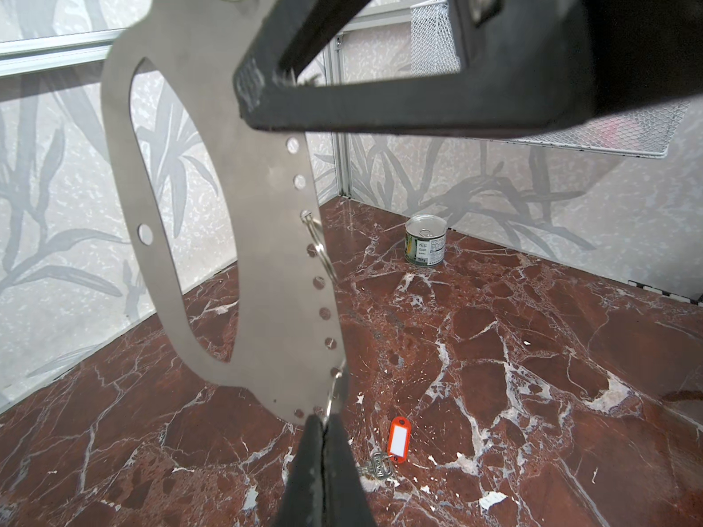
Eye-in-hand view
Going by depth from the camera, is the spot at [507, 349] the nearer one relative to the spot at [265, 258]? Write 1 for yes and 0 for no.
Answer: 0
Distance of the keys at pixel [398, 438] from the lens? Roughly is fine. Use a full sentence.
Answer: The keys at pixel [398, 438] is at a depth of 348 mm.
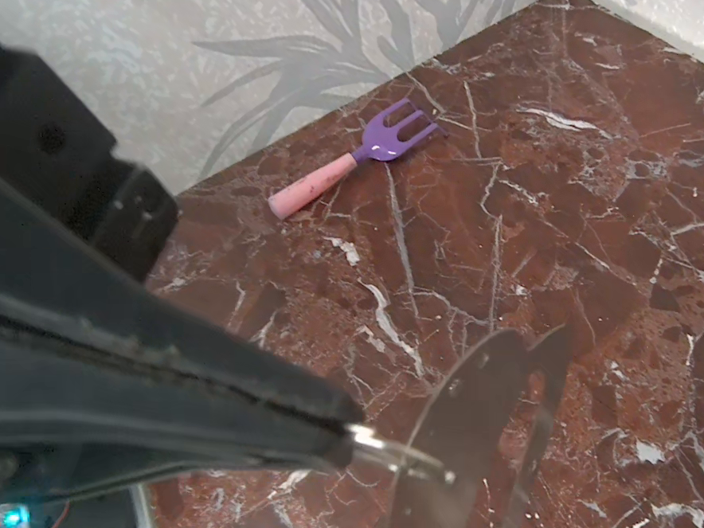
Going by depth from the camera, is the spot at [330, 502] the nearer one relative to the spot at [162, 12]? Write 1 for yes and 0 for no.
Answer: 1
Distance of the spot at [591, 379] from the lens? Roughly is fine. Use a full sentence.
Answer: The spot at [591, 379] is at a depth of 405 mm.
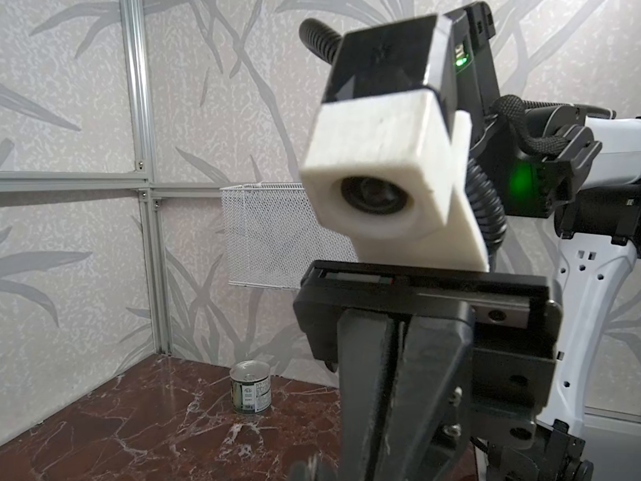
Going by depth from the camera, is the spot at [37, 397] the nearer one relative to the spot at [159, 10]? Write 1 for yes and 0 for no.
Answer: 1
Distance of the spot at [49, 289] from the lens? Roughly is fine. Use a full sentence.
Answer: The spot at [49, 289] is at a depth of 678 mm.
